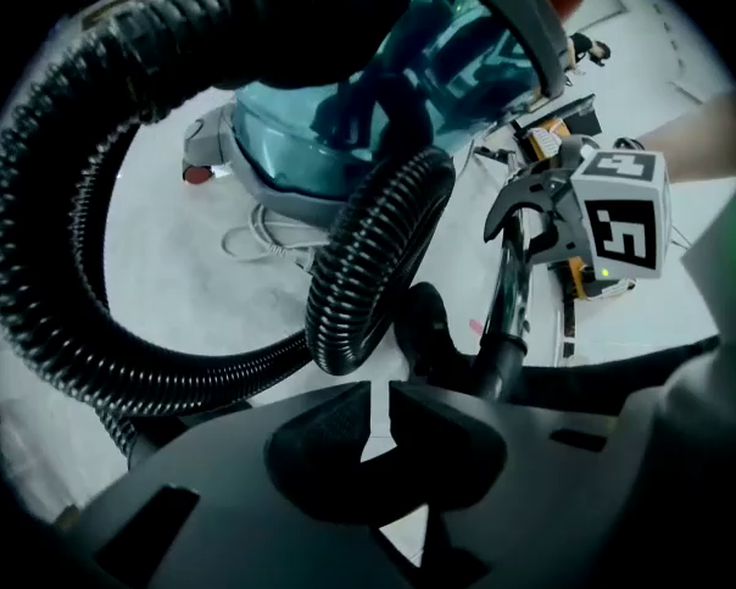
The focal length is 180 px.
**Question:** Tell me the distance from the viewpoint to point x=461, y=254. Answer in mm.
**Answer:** 479 millimeters

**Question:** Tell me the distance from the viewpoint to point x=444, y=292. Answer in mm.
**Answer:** 425 millimeters

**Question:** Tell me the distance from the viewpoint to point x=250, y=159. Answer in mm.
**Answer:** 168 millimeters

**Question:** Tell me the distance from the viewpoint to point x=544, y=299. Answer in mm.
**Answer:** 808 millimeters

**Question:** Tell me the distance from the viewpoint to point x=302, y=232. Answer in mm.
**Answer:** 272 millimeters

